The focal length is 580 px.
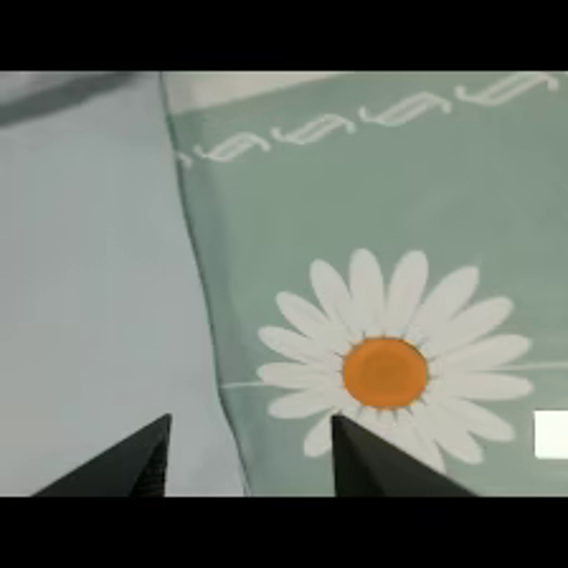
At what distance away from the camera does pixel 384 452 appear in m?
0.16

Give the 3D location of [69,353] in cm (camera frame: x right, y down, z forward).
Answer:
(-9.5, 2.0, 31.4)

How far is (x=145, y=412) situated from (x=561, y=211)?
0.709 feet

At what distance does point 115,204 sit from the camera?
273 millimetres

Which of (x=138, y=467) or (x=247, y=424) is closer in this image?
(x=138, y=467)

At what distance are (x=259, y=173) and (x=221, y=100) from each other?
34mm

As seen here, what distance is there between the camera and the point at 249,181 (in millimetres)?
250

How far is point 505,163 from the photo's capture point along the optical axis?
0.717ft

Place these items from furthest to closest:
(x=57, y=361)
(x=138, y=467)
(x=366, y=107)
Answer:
(x=57, y=361), (x=366, y=107), (x=138, y=467)

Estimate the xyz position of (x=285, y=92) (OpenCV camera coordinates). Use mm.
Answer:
(16, -90, 233)

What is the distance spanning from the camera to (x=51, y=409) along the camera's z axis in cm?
33.2

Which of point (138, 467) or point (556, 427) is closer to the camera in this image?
point (138, 467)

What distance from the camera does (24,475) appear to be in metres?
0.36

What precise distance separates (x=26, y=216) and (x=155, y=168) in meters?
0.08

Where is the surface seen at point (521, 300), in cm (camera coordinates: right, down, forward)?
(11.1, -0.7, 23.5)

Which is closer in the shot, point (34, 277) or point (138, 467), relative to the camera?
point (138, 467)

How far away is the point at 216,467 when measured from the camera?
0.31 m

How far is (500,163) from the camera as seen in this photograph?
219 millimetres

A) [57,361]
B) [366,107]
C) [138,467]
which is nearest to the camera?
[138,467]

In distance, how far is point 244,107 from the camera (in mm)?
240

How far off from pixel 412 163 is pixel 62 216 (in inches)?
6.50

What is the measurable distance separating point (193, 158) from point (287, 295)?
2.89 inches

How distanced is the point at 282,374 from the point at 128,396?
8.9 centimetres
